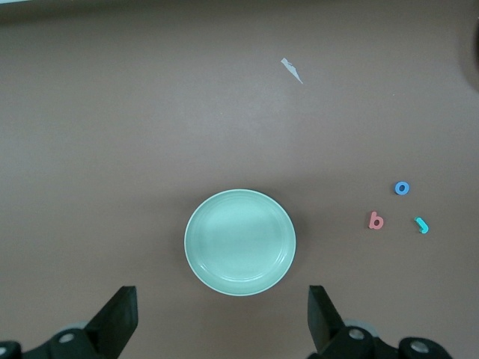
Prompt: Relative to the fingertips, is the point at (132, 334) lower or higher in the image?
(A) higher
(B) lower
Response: (B)

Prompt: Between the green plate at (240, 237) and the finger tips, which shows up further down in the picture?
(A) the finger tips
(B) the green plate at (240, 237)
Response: (A)

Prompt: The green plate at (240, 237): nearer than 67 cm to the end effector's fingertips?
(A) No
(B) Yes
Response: (B)

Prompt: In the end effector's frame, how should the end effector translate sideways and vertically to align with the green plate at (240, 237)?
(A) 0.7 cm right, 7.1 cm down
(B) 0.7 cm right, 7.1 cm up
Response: (A)

